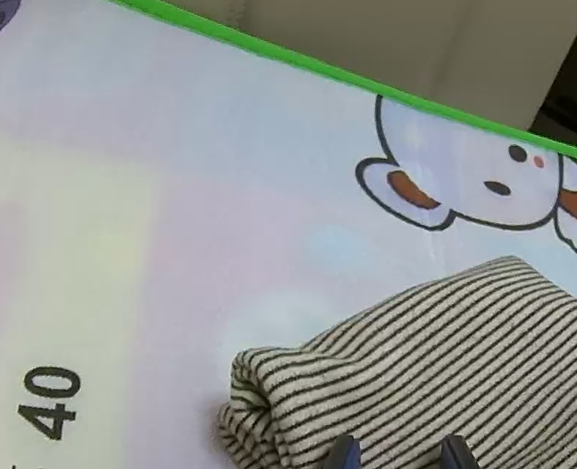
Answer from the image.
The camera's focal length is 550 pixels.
Is the cartoon-printed mat at pixel 100,219 less than 180 mm away from where the picture was taken?
Nope
Find the distance between the spot at pixel 152,157 and the camera.
287 mm
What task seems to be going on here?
The gripper seems to be handling or folding a piece of striped fabric.
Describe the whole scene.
A striped piece of cloth with dark and light lines lies folded or bunched on a pastel mat with a green edge. The mat has a cartoon animal face printed near its edge and the number 40 on the left. Two dark tips, probably the gripper's, show at the bottom of the view.
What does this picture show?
It shows a striped cloth lying on a pastel, cartoon-printed surface, with two dark tips at the bottom edge.
